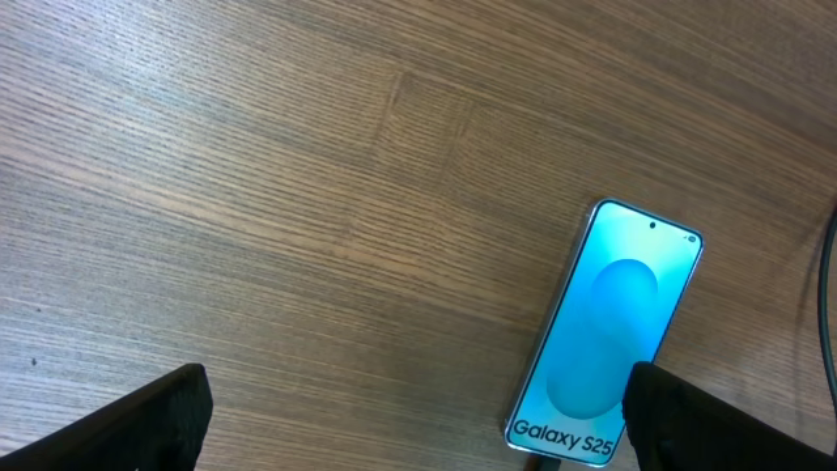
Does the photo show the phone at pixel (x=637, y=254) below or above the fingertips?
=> above
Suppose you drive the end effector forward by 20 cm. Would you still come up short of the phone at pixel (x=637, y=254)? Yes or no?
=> no
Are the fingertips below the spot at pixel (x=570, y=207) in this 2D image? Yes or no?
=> yes
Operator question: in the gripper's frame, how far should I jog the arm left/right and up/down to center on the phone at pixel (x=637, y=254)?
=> right by 120 mm, down by 38 mm
